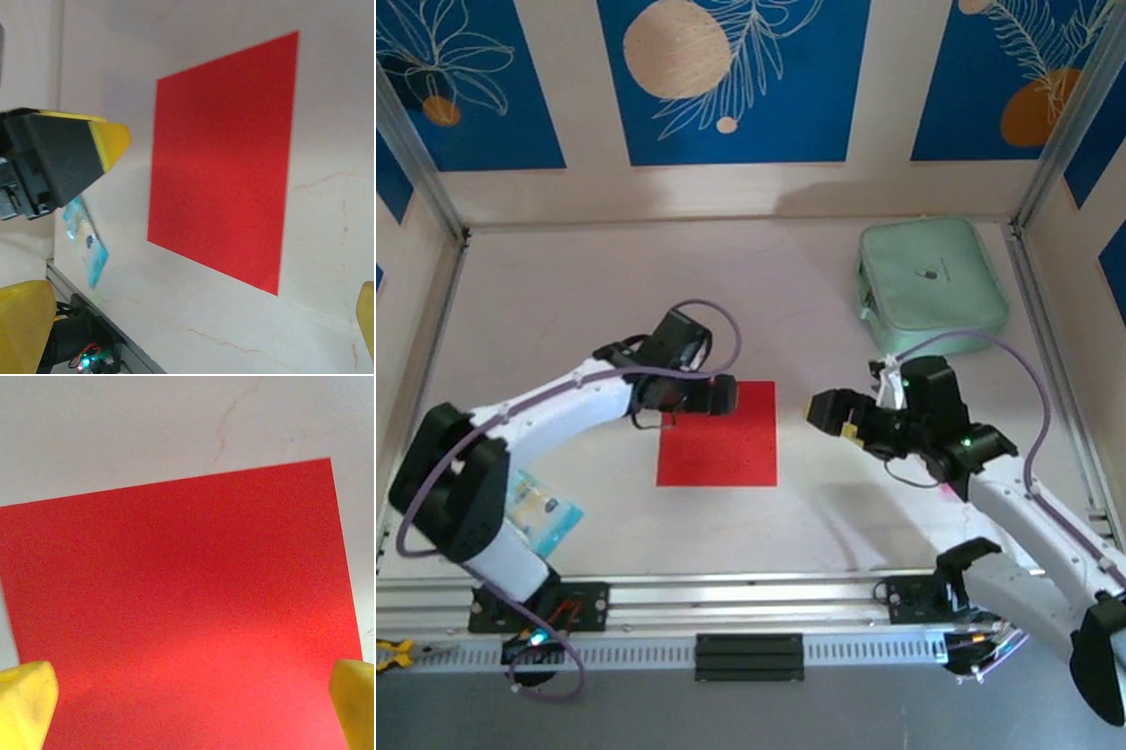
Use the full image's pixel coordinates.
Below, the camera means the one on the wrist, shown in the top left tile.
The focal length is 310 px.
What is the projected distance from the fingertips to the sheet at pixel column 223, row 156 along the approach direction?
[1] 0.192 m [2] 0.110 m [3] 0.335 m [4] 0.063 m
1
